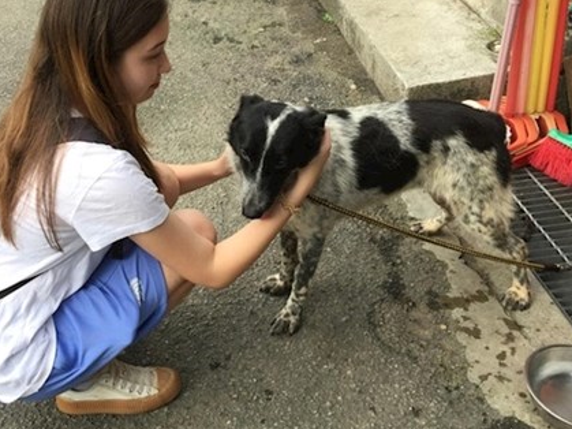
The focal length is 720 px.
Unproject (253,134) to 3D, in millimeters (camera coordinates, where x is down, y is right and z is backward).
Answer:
(-256, -105, -2306)

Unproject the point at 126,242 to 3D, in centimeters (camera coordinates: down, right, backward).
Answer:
(9, -53, -239)

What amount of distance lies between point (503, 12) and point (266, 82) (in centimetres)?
140

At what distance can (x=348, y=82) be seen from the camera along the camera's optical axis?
4.39 m

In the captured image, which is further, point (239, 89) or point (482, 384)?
point (239, 89)

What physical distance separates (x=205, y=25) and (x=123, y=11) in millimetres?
3298

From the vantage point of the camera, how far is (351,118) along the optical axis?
2789mm

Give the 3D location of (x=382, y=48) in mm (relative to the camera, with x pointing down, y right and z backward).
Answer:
(-955, 556, -4165)

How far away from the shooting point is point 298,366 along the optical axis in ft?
8.99

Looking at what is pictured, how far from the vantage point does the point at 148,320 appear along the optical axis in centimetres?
238

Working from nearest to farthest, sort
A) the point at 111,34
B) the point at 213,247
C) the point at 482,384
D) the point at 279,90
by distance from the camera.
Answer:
the point at 111,34, the point at 213,247, the point at 482,384, the point at 279,90

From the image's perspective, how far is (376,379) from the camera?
8.84ft

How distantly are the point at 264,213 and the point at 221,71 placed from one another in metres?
2.41

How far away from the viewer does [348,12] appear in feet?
15.1

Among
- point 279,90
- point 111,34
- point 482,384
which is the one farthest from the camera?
point 279,90

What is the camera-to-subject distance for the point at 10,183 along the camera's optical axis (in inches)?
75.2

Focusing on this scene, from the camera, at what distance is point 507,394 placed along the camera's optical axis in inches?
104

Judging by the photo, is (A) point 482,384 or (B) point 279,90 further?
(B) point 279,90

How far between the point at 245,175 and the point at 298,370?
0.78 m

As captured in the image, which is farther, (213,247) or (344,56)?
(344,56)

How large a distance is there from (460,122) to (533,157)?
39.3 inches

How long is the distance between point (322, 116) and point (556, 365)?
1245 millimetres

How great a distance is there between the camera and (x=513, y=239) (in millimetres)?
2997
